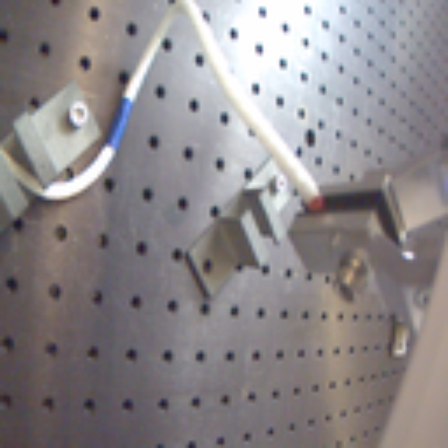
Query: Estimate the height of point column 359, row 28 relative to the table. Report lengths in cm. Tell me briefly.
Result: Measured up from the table, point column 359, row 28 is at 0.0 centimeters.
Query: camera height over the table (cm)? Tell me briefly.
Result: The camera is 20.4 centimeters above the table.
